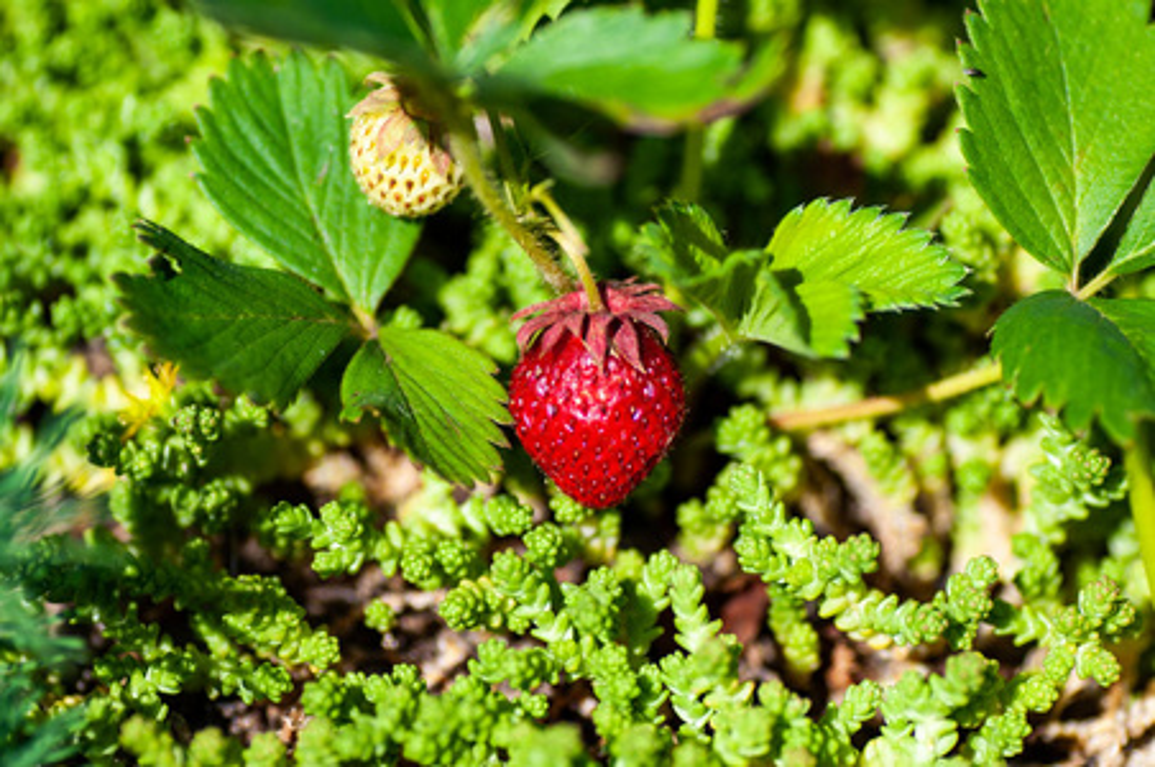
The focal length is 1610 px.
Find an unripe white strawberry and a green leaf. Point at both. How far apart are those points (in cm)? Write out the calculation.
Unripe white strawberry: at (399, 154), depth ≈ 18.0 cm
Green leaf: at (803, 272), depth ≈ 18.3 cm
Gap in the image plane ≈ 4.7 cm
Depth gap = 18.3 − 18.0 = 0.3 cm
Distance = √(gap in the image plane² + depth gap²) = √(4.7² + 0.3²) = 4.7 cm
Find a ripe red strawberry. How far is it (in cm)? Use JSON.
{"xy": [596, 392], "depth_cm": 17.5}
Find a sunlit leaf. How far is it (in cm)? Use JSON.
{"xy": [300, 177], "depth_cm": 19.7}
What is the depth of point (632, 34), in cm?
14.5
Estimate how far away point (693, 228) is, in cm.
18.0
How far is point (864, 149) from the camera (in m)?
0.240
